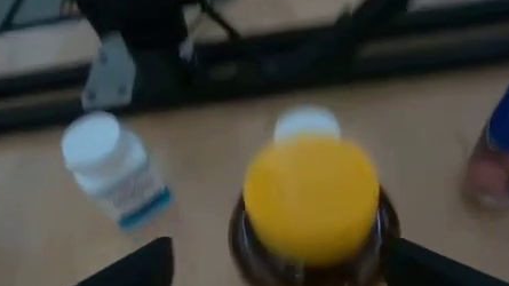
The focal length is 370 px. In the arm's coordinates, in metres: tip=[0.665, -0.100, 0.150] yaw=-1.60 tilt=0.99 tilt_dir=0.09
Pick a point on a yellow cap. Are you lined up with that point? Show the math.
Yellow cap: pixel (312, 185)
Where the gripper would land if lowered vertically: (286, 282)
Offset right in the image: about 0.011 m
Offset up in the image: about 0.019 m
Image right, in the arm's axes = (cos(yaw), sin(yaw)) = (cos(-1.60), sin(-1.60)) = (-0.029, -1.000)
Image up, in the arm's axes = (-sin(yaw), cos(yaw)) = (1.000, -0.029)
Move = offset right * image right + offset up * image up = 0.011 * (-0.029, -1.000) + 0.019 * (1.000, -0.029) = (0.019, -0.012) m
Target = tip + move = (0.665, -0.100) + (0.019, -0.012) = (0.684, -0.112) m
Distance to move = sqrt(0.019^2 + (-0.012)^2) = 0.022 m
Lined up (within 0.02 m)? 0.022 >= 0.02, so no
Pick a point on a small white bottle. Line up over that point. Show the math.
Small white bottle: pixel (117, 175)
Where the gripper would land if lowered vertically: (286, 282)
Offset right in the image: about -0.105 m
Offset up in the image: about 0.095 m
Image right, in the arm's axes = (cos(yaw), sin(yaw)) = (cos(-1.60), sin(-1.60)) = (-0.029, -1.000)
Image up, in the arm's axes = (-sin(yaw), cos(yaw)) = (1.000, -0.029)
Move = offset right * image right + offset up * image up = -0.105 * (-0.029, -1.000) + 0.095 * (1.000, -0.029) = (0.098, 0.102) m
Target = tip + move = (0.665, -0.100) + (0.098, 0.102) = (0.763, 0.002) m
Distance to move = sqrt(0.098^2 + 0.102^2) = 0.141 m
Lined up already (within 0.02 m)? 0.141 >= 0.02, so no
